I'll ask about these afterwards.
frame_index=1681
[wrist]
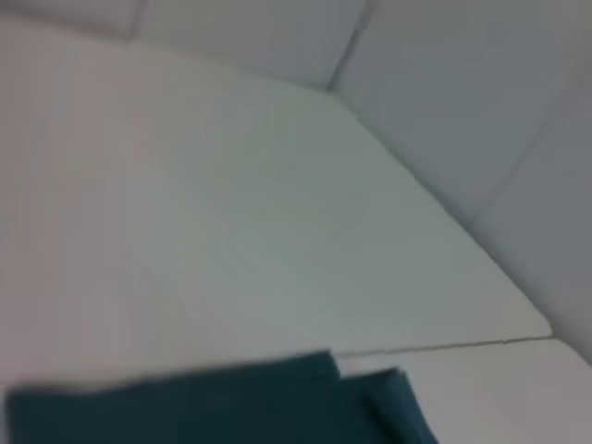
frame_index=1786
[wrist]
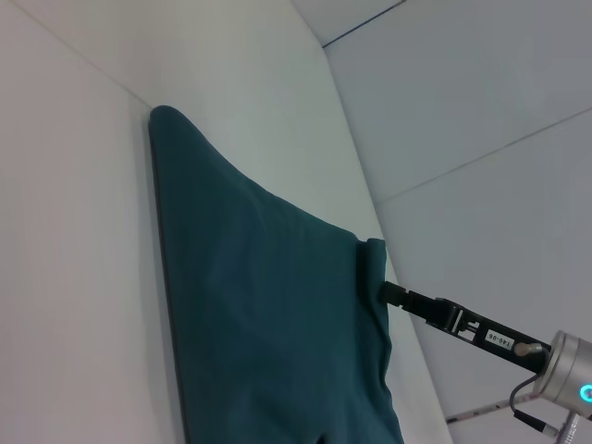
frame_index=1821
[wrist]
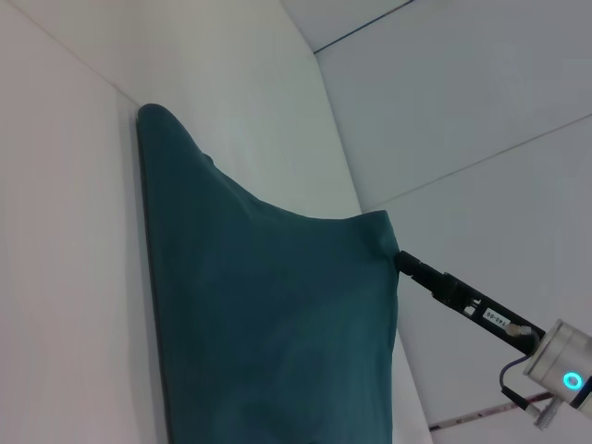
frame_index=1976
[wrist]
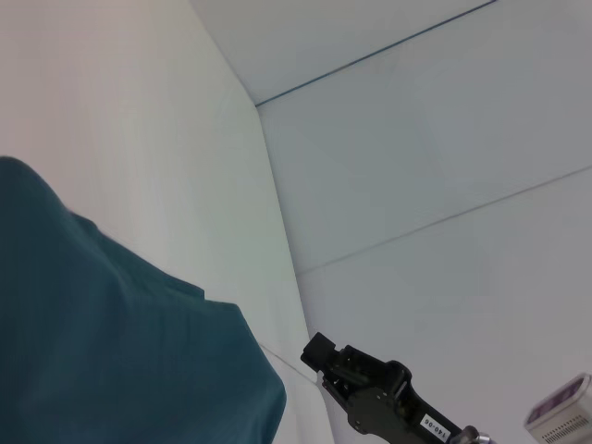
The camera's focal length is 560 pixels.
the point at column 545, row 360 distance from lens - 77.1 cm
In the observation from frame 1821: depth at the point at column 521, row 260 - 88.0 cm
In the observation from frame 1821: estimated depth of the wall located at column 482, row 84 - 101.6 cm
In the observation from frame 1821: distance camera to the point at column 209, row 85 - 56.5 cm
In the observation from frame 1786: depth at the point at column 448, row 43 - 107.5 cm
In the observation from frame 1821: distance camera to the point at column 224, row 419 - 31.7 cm
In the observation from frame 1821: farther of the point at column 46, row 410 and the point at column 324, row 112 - The point at column 324, row 112
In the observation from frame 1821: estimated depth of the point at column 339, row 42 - 119.6 cm
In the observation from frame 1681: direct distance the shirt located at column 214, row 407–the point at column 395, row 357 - 19.8 cm
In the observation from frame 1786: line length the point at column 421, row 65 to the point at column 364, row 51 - 13.4 cm
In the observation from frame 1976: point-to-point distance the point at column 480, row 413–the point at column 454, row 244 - 25.4 cm
